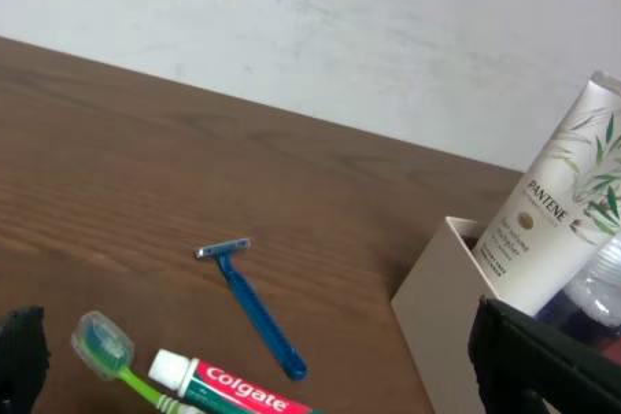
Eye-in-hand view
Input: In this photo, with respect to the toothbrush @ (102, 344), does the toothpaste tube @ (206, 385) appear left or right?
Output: right
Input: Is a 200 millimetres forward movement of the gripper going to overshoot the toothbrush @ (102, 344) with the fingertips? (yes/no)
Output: yes
